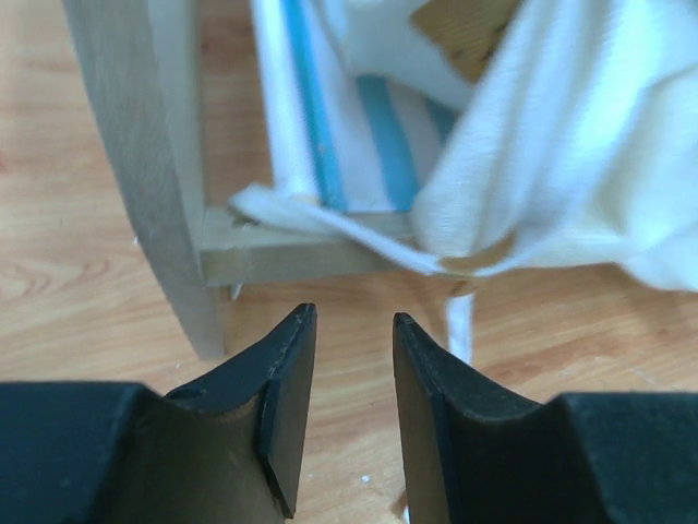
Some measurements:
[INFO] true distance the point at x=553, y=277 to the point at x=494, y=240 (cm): 20.5
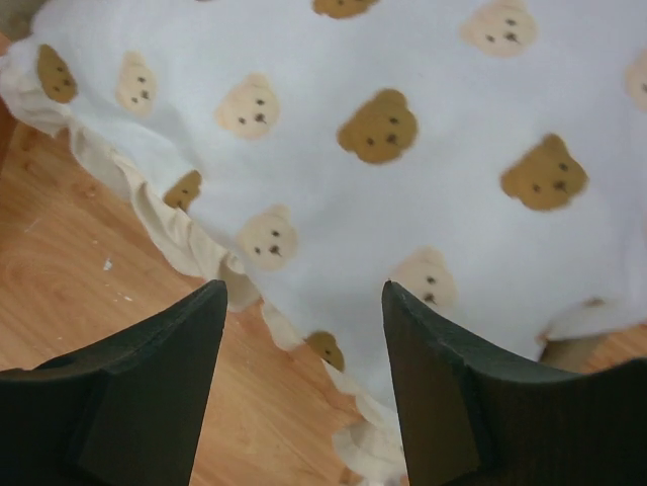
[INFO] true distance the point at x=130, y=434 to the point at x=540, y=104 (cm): 21.3
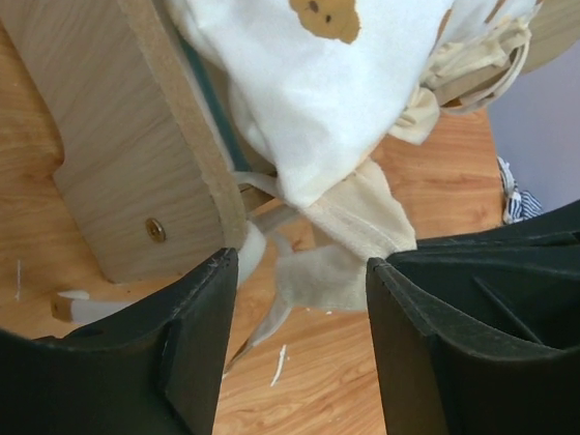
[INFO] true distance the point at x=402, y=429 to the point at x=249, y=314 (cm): 24.6
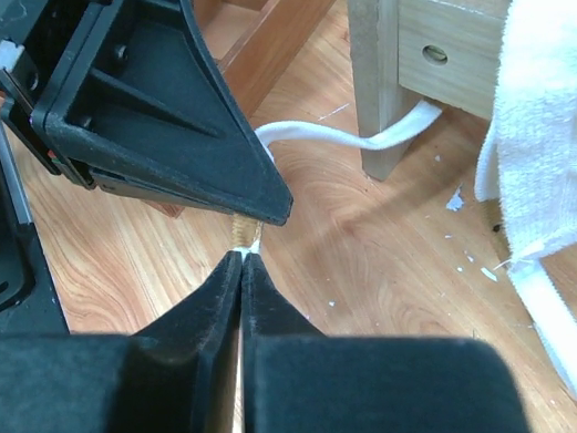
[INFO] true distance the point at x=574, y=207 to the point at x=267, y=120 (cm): 19.3
